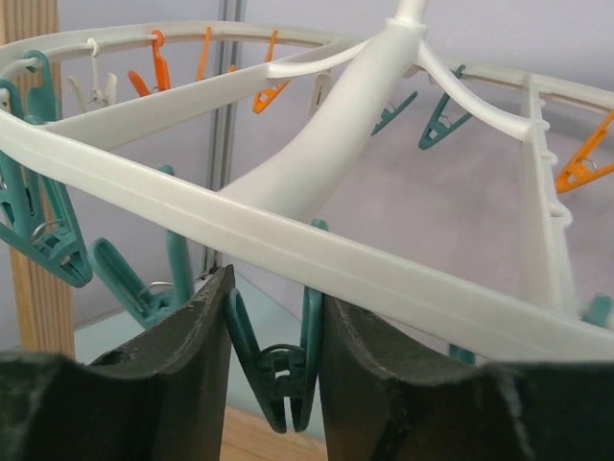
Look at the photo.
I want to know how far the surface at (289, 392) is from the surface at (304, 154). About 78 millimeters
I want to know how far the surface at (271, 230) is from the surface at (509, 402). About 76 millimeters
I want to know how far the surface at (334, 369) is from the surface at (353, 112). About 107 millimeters
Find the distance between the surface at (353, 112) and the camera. About 169 millimeters
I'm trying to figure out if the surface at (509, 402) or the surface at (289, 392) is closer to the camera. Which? The surface at (509, 402)
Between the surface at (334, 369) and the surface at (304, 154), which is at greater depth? The surface at (304, 154)
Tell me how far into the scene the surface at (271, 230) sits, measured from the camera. About 105 millimeters
